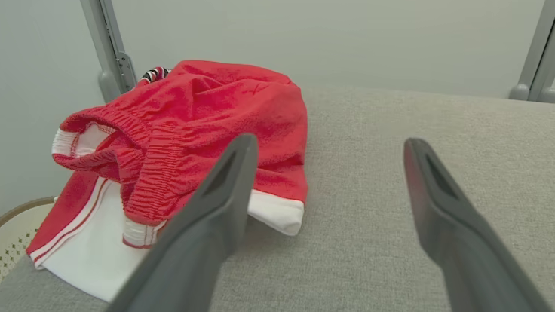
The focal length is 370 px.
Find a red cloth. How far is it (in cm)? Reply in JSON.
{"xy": [173, 149], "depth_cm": 22.9}
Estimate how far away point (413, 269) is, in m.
0.27
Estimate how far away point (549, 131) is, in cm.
42.3
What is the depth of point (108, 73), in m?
0.81
